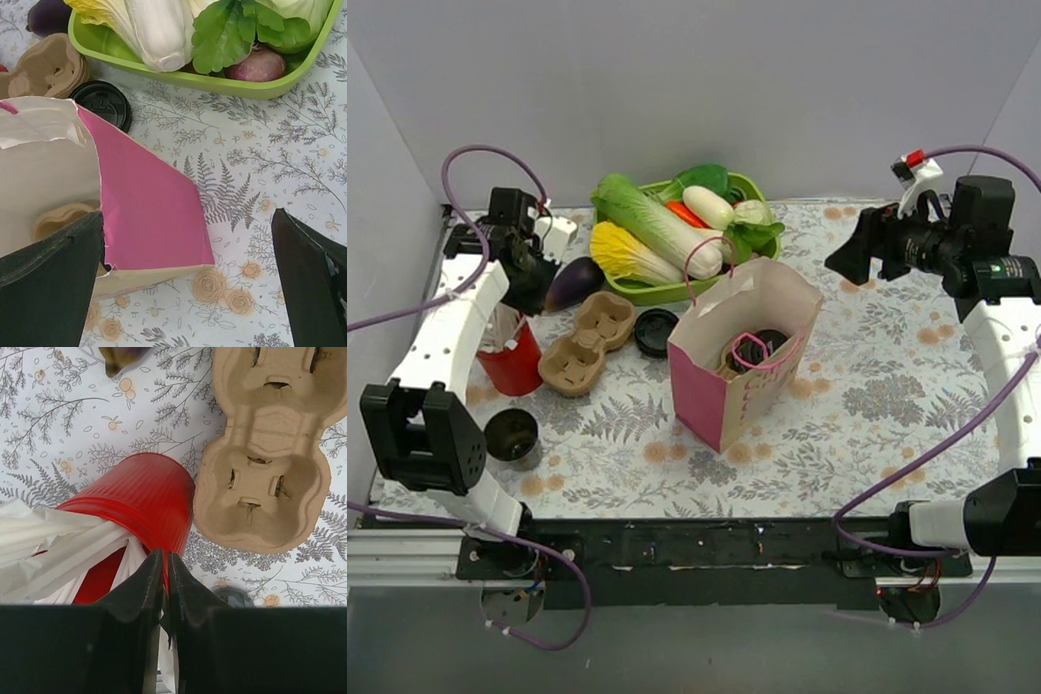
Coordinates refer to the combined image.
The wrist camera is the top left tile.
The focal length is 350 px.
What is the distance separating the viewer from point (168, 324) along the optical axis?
16.88 inches

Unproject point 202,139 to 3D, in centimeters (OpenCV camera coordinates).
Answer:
(4.0, -4.6, 47.8)

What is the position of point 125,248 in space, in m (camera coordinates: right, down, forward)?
(-0.030, 0.046, 0.214)

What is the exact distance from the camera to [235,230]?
0.431 m

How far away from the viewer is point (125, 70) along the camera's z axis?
504 millimetres

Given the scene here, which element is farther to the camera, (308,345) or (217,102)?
(217,102)

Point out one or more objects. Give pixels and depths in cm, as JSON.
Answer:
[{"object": "bag", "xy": [146, 211], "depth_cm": 26.5}]

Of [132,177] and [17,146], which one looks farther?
[17,146]

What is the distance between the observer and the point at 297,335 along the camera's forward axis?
11.5 centimetres

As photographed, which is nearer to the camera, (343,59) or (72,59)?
(343,59)

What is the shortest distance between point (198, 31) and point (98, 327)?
38.4 cm

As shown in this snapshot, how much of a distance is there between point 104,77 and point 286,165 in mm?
315

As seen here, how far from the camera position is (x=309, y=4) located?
0.356 meters

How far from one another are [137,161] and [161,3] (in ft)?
0.649

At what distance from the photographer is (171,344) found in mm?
421

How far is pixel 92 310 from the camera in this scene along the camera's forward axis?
46.5 centimetres

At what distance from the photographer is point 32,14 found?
57.8cm

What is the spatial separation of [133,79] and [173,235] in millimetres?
314
